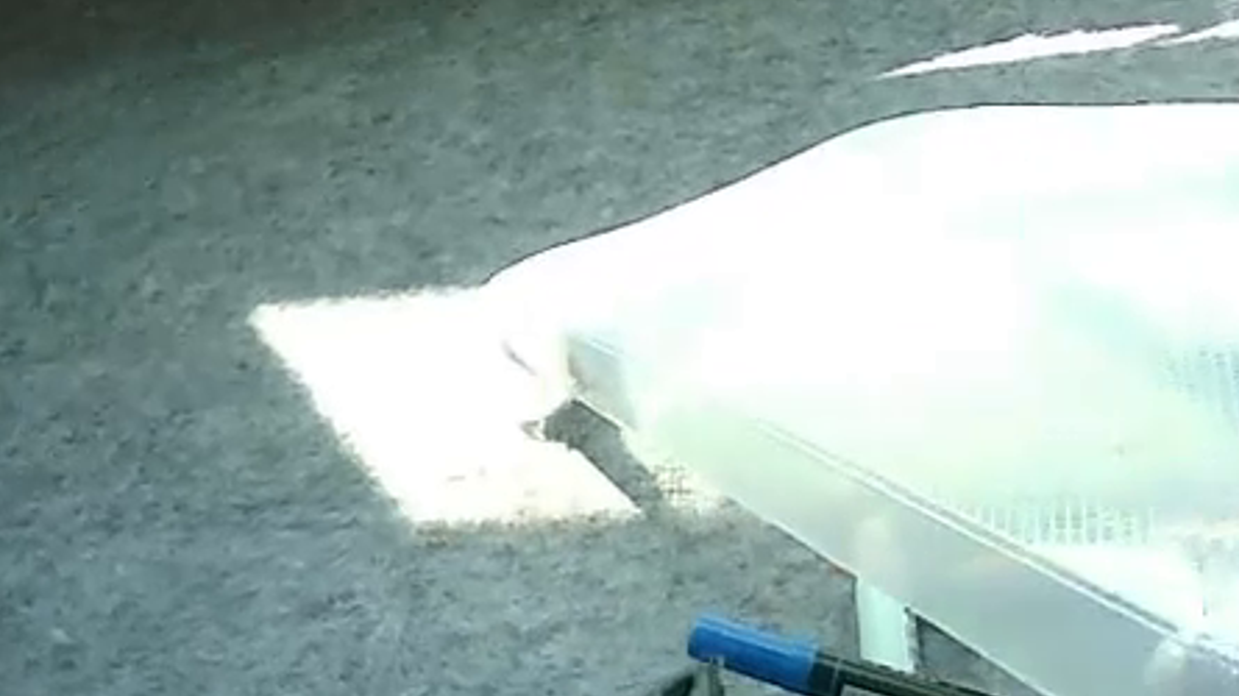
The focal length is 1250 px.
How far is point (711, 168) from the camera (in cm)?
35.3
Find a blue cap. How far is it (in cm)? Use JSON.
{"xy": [753, 652], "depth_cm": 24.3}
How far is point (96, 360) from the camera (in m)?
0.345
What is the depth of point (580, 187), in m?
0.356
